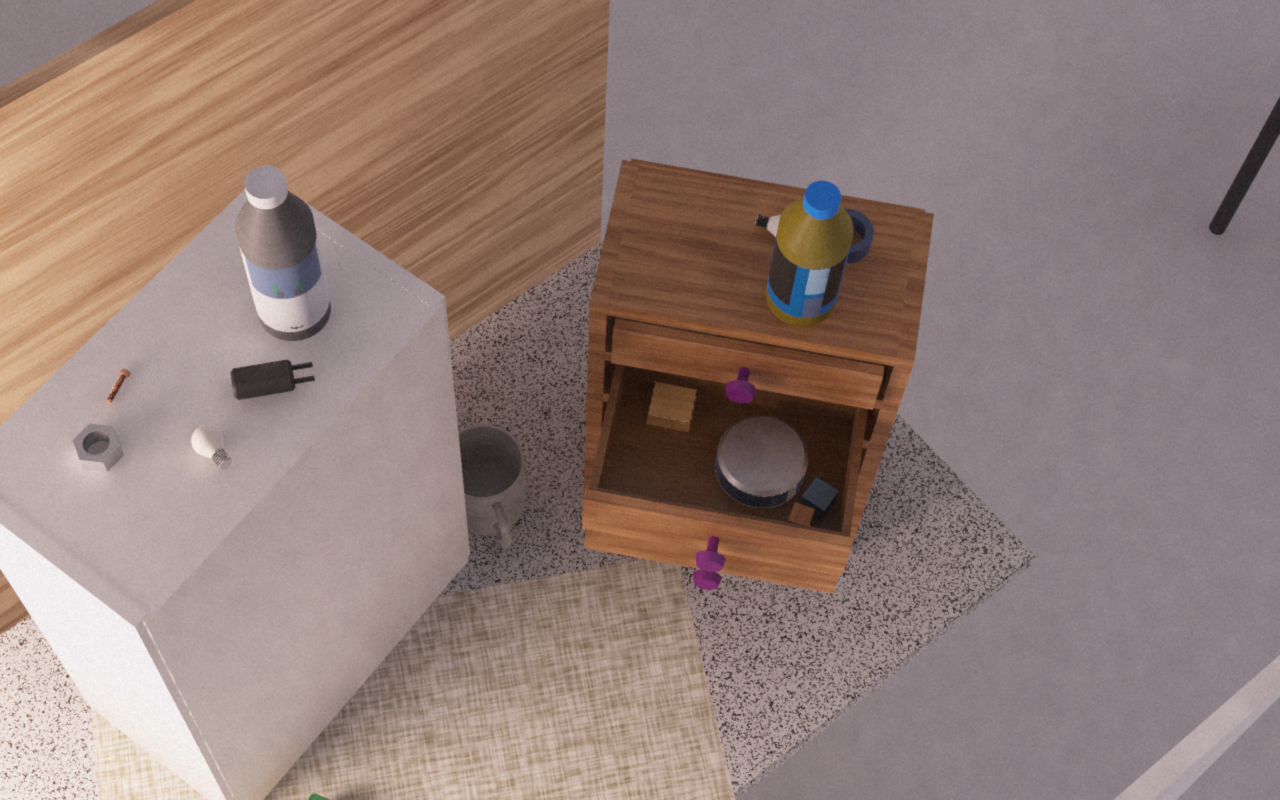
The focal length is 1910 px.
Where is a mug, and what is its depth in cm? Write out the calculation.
Position in the image: (492, 480)
Edges: (489, 425), (500, 542)
Size in pixels = sqrt((500 - 489)^2 + (542 - 425)^2) = 118 px
Actual size ≈ 12.5 cm
Distance from the camera = focal length * actual size / size in pixels = 1910 * 12.5 / 118 = 202.3 cm
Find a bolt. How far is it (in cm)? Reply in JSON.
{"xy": [118, 384], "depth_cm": 151.8}
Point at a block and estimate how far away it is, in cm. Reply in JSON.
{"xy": [801, 514], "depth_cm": 176.6}
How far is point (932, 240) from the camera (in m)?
3.21
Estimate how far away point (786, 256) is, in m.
1.62
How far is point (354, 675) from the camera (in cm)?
193.1
